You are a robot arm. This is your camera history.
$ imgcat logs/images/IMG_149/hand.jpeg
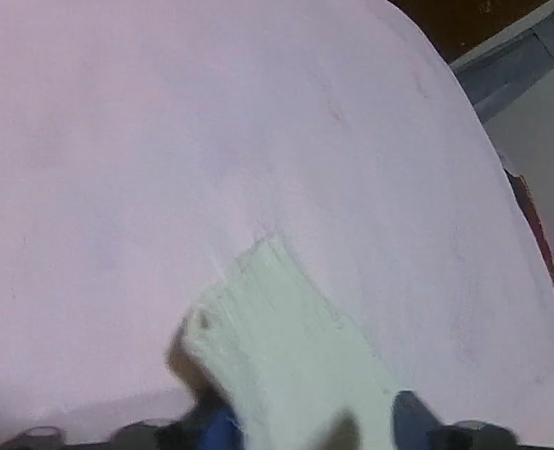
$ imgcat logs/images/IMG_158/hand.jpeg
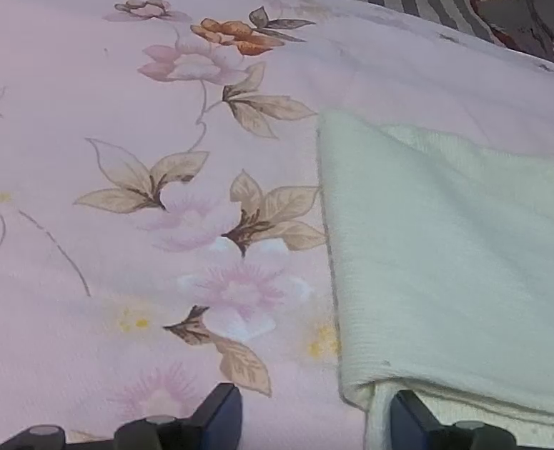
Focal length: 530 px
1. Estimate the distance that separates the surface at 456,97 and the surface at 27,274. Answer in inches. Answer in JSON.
{"result_in": 10.6}
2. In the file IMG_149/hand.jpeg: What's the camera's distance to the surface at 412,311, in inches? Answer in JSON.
{"result_in": 9.9}
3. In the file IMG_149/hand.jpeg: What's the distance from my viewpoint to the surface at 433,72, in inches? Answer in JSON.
{"result_in": 19.4}
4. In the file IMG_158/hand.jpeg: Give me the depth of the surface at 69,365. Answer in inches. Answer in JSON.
{"result_in": 5.6}
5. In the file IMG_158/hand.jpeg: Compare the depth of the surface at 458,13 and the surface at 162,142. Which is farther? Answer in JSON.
{"result": "surface at 458,13"}
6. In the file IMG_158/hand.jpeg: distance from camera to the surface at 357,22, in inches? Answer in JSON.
{"result_in": 14.8}
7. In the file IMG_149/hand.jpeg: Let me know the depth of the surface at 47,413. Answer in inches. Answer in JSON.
{"result_in": 4.4}
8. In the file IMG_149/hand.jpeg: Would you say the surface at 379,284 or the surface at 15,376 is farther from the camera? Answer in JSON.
{"result": "surface at 379,284"}
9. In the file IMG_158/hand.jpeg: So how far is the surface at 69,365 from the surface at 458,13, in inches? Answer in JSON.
{"result_in": 61.2}
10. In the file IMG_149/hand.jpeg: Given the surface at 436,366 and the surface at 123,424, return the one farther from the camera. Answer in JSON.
{"result": "surface at 436,366"}
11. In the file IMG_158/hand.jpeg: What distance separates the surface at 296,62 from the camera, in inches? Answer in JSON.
{"result_in": 12.0}
